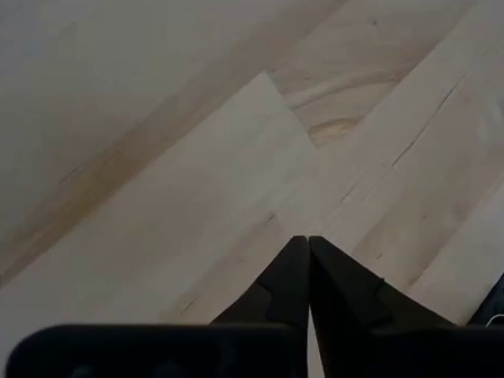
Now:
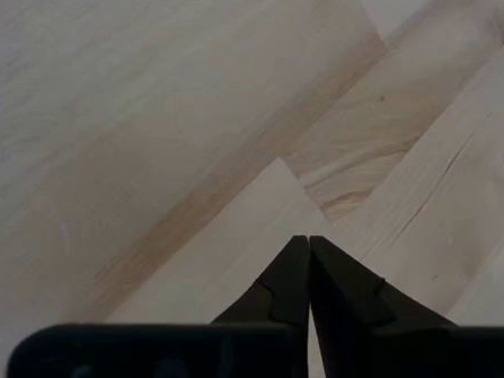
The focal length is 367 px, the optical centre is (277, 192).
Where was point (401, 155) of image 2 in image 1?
[393, 85]
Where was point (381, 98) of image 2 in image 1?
[374, 22]
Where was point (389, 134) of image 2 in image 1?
[381, 61]
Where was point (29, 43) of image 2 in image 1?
out of view
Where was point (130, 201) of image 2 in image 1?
[101, 101]
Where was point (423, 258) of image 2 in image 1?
[412, 197]
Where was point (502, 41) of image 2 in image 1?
out of view
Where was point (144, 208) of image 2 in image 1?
[117, 110]
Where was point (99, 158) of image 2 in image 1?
[67, 50]
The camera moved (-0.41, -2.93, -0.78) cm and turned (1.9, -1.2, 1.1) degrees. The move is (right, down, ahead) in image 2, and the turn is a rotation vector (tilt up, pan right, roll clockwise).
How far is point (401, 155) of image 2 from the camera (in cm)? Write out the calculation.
In image 1: (393, 85)
Lens distortion: small
Corrected for the turn = (393, 85) rotated by (-1.9, 1.2, -1.1) degrees = (398, 95)
Parallax in y = 95 − 155 = -60 px
Pixels from centre = 95 − 192 = -97 px
Depth = (focal length × move down − pixels from centre × move ahead) / parallax = (367 × (-2.93) − (-97) × (-0.78)) / (-60) = (-1075.31 − 75.66) / (-60) = -1150.97 / (-60) = 19.2 cm
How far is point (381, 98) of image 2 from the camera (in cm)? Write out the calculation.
In image 1: (374, 22)
Lens distortion: small
Corrected for the turn = (374, 22) rotated by (-1.9, 1.2, -1.1) degrees = (378, 34)
Parallax in y = 34 − 98 = -64 px
Pixels from centre = 34 − 192 = -158 px
Depth = (focal length × move down − pixels from centre × move ahead) / parallax = (367 × (-2.93) − (-158) × (-0.78)) / (-64) = (-1075.31 − 123.24) / (-64) = -1198.55 / (-64) = 18.7 cm
